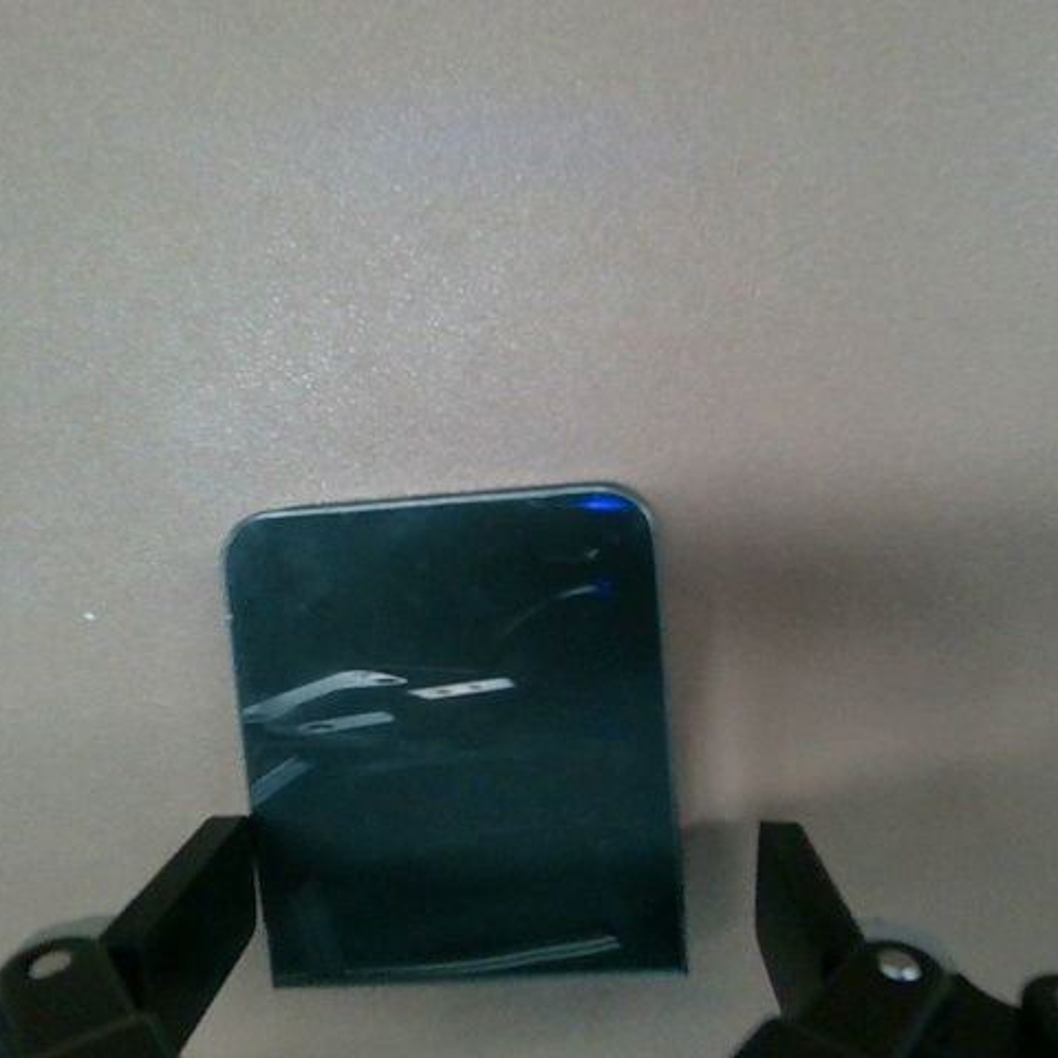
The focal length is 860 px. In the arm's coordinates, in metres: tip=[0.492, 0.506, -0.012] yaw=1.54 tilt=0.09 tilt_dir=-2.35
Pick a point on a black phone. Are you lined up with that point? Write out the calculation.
Black phone: at (459, 728)
Spot straight below the gripper: (515, 842)
Offset right in the image ≈ -0.006 m
Offset up in the image ≈ 0.029 m
Image right, in the arm's axes = (cos(yaw), sin(yaw)) = (cos(1.54), sin(1.54)) = (0.031, 1.000)
Image up, in the arm's axes = (-sin(yaw), cos(yaw)) = (-1.000, 0.031)
Move = offset right × image right + offset up × image up = -0.006 × (0.031, 1.000) + 0.029 × (-1.000, 0.031) = (-0.029, -0.005) m
Target = tip + move = (0.492, 0.506) + (-0.029, -0.005) = (0.463, 0.501) m
Length of the move = √((-0.029)² + (-0.005)²) = 0.029 m
Lined up (within 0.02 m)? 0.029 ≥ 0.02, so no
